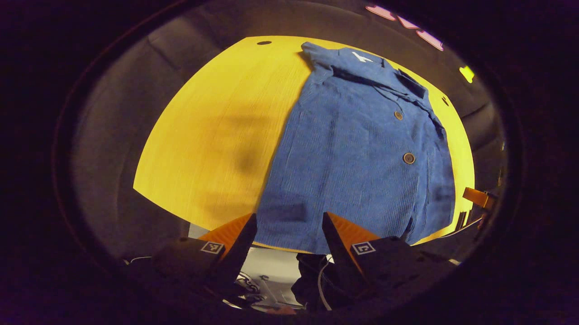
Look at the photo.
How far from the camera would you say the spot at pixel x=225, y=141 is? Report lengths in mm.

211 millimeters

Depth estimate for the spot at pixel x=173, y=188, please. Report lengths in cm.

19.0 centimeters

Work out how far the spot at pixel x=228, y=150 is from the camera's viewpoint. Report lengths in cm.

20.7 centimeters

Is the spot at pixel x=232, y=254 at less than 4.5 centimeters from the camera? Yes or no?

No

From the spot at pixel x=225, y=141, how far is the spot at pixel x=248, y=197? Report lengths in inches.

4.1 inches

